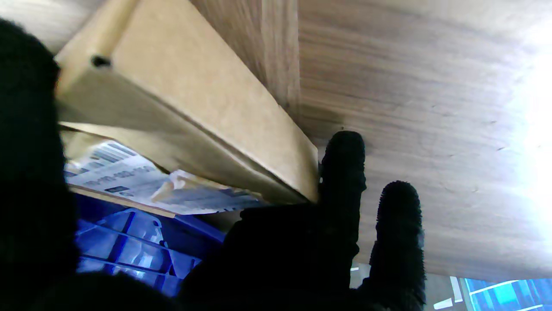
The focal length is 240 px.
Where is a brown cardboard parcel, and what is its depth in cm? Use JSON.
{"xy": [160, 91], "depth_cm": 5.4}
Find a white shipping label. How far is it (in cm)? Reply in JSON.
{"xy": [114, 171], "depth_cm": 8.7}
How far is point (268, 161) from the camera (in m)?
0.084
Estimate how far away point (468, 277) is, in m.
0.405
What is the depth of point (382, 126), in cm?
10.7
